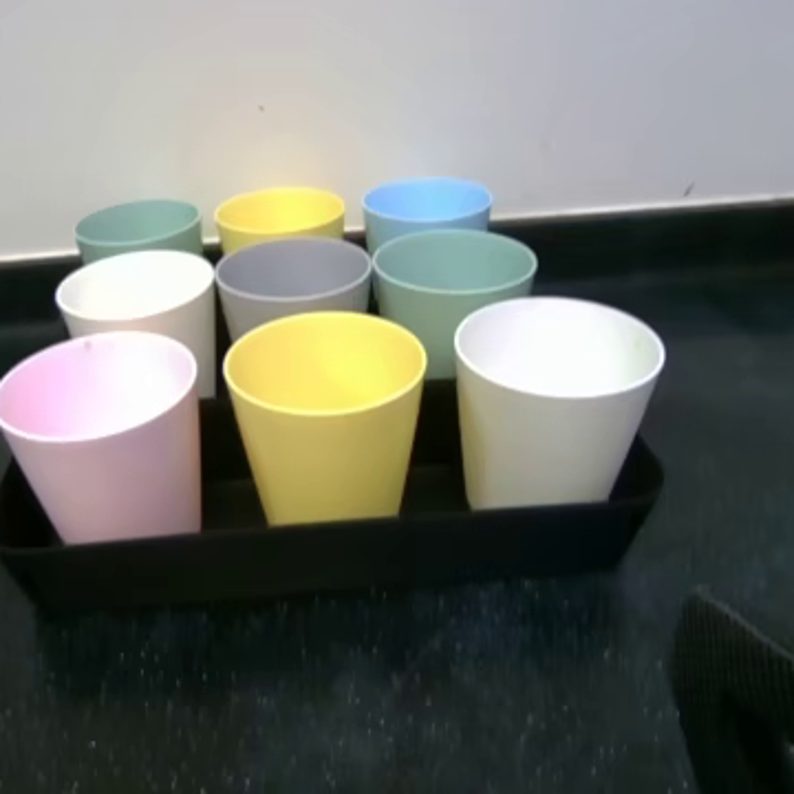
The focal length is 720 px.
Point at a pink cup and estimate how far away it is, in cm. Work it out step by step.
Location: (95, 398)
Edges: (91, 337), (101, 539)
Size in the image = sqrt((101 - 91)^2 + (539 - 337)^2) = 202 px
Real size ≈ 8.4 cm
Depth = focal length * real size / size in the image = 720 * 8.4 / 202 = 29.9 cm
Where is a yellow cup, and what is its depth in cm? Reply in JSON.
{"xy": [325, 367], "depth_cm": 31.2}
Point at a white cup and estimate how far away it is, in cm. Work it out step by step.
Location: (561, 360)
Edges: (556, 298), (569, 501)
Size in the image = sqrt((569 - 556)^2 + (501 - 298)^2) = 203 px
Real size ≈ 8.4 cm
Depth = focal length * real size / size in the image = 720 * 8.4 / 203 = 29.8 cm
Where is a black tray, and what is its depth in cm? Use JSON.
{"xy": [444, 543], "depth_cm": 27.5}
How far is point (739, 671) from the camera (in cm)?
8.2
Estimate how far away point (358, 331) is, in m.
0.30
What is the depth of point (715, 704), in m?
0.09
